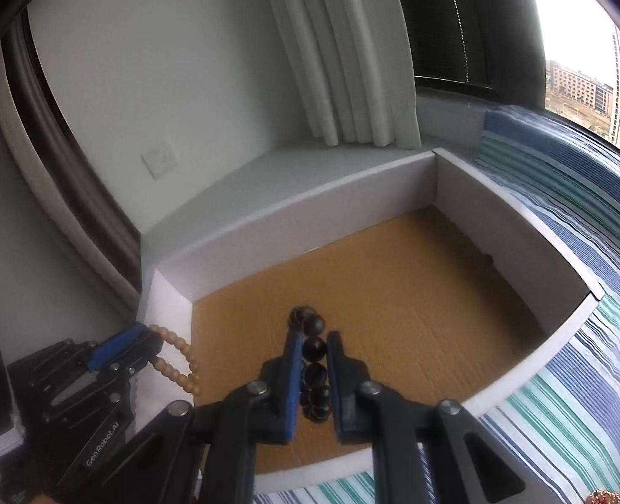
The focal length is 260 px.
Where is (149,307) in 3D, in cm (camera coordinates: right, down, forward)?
(-19.8, 6.6, 26.7)

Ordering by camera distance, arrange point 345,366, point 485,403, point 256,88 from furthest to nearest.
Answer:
point 256,88 > point 485,403 > point 345,366

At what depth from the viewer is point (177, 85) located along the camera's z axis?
1.609 ft

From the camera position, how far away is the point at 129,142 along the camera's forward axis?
0.503 m

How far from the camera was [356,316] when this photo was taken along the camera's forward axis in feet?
0.927

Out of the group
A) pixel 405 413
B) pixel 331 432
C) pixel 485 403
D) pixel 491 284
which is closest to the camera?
pixel 405 413

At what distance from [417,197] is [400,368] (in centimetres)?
25.3

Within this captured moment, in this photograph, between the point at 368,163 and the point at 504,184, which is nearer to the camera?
the point at 504,184

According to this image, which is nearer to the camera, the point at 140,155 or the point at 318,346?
the point at 318,346

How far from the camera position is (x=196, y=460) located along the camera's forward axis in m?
0.049

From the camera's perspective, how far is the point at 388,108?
0.484 m

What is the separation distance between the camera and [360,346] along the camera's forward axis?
0.256 metres

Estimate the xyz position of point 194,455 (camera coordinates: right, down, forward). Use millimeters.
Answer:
(-33, 56, 50)

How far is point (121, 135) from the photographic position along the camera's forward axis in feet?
1.573

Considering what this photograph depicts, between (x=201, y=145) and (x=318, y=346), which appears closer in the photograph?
(x=318, y=346)

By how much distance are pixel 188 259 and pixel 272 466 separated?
0.922 feet

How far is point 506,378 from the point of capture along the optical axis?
0.146 metres

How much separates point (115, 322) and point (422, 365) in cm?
86.2

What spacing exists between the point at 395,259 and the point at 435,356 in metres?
0.141

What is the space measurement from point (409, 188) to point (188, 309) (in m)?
0.376

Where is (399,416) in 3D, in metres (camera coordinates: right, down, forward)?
(0.025, 0.046, 0.058)

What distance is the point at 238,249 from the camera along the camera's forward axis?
345mm

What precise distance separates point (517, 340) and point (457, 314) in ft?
0.266
